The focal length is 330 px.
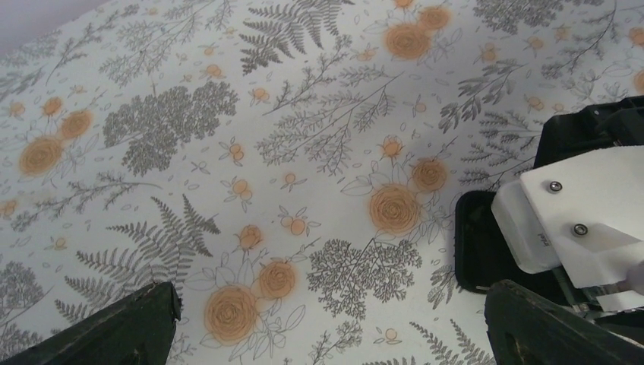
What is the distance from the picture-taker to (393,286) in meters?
0.24

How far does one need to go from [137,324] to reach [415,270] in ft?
0.66

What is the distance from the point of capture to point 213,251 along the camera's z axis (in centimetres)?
25.9

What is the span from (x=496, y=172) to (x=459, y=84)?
0.09 metres

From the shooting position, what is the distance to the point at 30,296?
25.6 centimetres

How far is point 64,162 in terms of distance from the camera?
0.30 m

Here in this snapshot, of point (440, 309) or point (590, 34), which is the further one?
point (590, 34)

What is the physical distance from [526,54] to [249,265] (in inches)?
12.31

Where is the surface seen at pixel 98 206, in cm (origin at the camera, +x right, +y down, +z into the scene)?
(-19.4, 2.1, 28.1)

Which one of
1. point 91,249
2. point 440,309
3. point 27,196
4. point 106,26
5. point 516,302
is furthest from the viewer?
point 106,26

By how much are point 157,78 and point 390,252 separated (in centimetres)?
28.0

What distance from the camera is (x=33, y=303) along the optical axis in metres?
0.25

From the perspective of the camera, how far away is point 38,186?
0.29m

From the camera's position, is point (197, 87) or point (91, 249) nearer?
point (91, 249)

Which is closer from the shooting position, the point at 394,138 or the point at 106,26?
the point at 394,138

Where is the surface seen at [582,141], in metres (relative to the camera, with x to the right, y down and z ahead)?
(0.149, -0.023, 0.188)

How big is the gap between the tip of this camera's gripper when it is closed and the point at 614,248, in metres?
0.12

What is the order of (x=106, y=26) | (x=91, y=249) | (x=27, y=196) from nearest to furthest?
(x=91, y=249) → (x=27, y=196) → (x=106, y=26)

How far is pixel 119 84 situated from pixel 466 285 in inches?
14.41

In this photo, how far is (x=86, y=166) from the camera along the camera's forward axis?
0.30 meters

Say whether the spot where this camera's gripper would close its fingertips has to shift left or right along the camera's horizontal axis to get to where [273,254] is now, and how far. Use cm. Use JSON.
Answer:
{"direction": "left", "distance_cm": 4.0}

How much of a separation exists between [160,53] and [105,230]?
0.19 metres

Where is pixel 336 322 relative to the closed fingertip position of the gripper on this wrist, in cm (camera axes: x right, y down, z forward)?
(0.8, 6.6, 13.8)

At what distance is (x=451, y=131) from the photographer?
28.2 cm

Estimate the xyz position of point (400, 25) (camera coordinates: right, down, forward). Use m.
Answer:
(0.078, -0.157, 0.330)

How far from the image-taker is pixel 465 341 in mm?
223

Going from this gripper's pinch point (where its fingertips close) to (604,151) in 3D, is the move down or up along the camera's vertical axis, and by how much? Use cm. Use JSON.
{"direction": "up", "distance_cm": 4.8}
